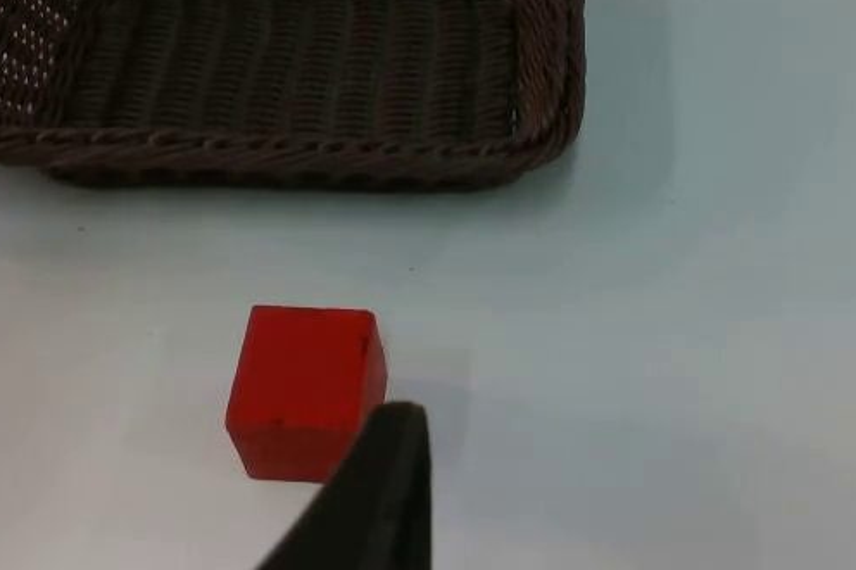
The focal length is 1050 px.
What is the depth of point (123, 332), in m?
0.458
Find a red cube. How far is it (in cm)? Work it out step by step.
Pixel: (311, 372)
Opposite edges: (301, 481), (311, 310)
Size in pixels = √((311 − 301)² + (481 − 310)²) = 171 px
True size ≈ 6.6 cm
Depth = focal length × true size / size in pixels = 1050 × 6.6 / 171 = 40.5 cm
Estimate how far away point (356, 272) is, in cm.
47.3
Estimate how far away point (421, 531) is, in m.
0.099
